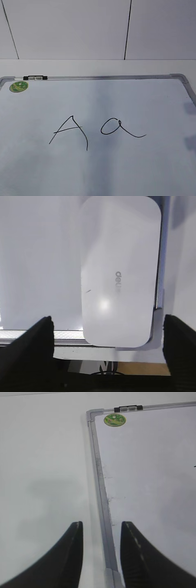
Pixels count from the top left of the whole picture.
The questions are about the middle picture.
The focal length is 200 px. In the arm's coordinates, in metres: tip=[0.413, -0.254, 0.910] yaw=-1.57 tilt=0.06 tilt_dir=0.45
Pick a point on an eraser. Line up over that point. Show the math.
Eraser: at (119, 274)
Spot straight below the gripper: (108, 296)
Offset right in the picture ≈ 0.009 m
Offset up in the picture ≈ 0.019 m
Picture right, in the arm's axes = (cos(yaw), sin(yaw)) = (cos(-1.57), sin(-1.57)) = (0.001, -1.000)
Picture up, in the arm's axes = (-sin(yaw), cos(yaw)) = (1.000, 0.001)
Move = offset right * picture right + offset up * picture up = 0.009 * (0.001, -1.000) + 0.019 * (1.000, 0.001) = (0.019, -0.009) m
Goal = tip + move = (0.413, -0.254) + (0.019, -0.009) = (0.432, -0.263) m
Length of the move = sqrt(0.019^2 + (-0.009)^2) = 0.021 m
Lined up before the move (within 0.02 m)? 0.021 >= 0.02, so no
